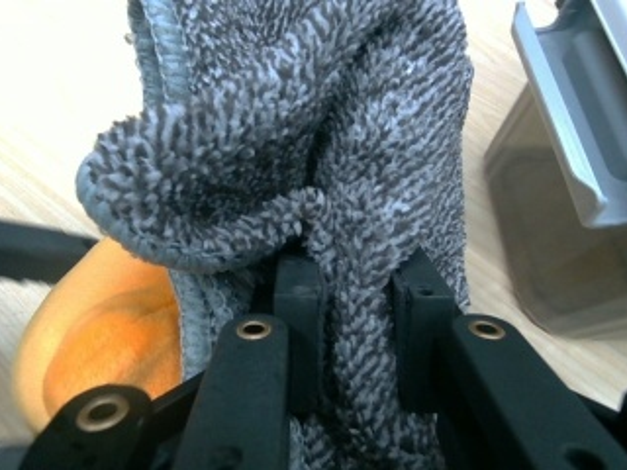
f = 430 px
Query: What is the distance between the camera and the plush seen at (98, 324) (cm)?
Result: 11.4 cm.
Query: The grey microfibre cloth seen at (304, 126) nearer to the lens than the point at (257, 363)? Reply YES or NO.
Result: NO.
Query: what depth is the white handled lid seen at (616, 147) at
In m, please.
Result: 0.137 m.
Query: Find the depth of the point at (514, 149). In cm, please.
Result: 23.3 cm.
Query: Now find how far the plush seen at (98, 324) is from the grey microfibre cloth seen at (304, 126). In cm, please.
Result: 7.9 cm.
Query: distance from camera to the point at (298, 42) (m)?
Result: 0.078 m.
